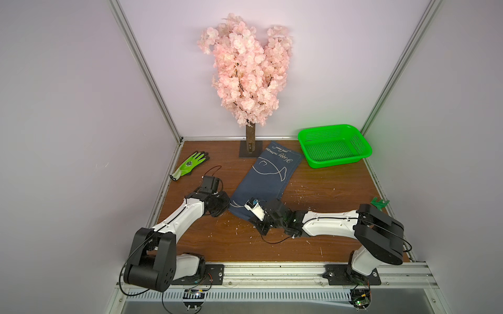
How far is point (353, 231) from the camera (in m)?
0.471
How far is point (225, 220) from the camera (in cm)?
89.4
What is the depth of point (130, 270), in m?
0.425
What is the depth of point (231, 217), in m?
0.900
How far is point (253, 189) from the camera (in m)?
0.978
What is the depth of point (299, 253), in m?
0.800
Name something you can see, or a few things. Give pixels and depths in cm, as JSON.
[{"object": "green black work glove", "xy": [199, 157], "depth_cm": 111.5}, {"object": "green plastic basket", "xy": [332, 145], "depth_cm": 119.0}, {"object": "aluminium front rail", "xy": [305, 276], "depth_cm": 76.0}]
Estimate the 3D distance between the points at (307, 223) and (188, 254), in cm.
42.4
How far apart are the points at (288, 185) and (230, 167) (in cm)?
34.7
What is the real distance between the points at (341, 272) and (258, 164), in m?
0.629
